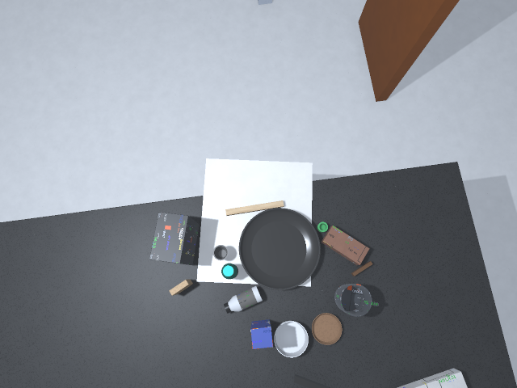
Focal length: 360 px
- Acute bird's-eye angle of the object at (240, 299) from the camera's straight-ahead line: 66°
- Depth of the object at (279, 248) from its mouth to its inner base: 3.0 centimeters
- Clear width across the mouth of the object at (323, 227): 2.3 centimeters
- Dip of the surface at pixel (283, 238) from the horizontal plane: 0°
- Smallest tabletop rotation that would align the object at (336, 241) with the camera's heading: 56°
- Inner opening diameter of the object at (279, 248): 24.2 centimeters
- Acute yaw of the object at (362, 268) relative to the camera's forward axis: 59°
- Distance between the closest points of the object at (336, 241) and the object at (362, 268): 1.0 centimeters
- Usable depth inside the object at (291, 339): 3.6 centimeters
